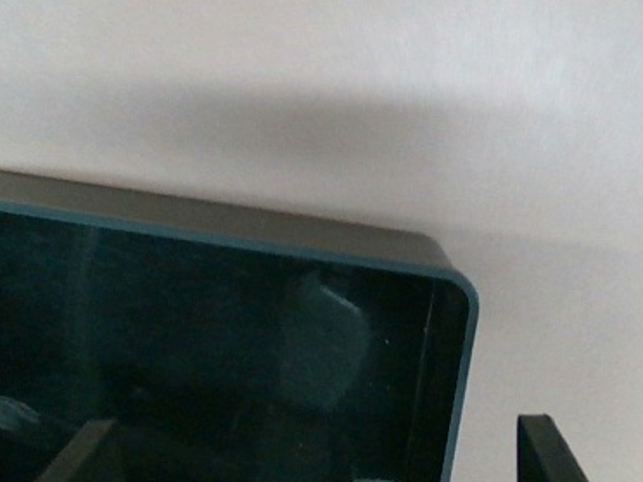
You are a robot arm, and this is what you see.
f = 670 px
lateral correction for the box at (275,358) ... left
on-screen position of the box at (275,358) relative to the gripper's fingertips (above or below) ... above
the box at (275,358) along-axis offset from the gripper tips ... 17.6 centimetres
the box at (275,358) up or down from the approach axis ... down
